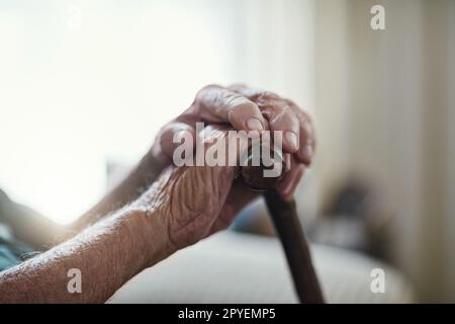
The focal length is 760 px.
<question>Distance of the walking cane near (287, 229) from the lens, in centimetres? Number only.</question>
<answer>97.8</answer>
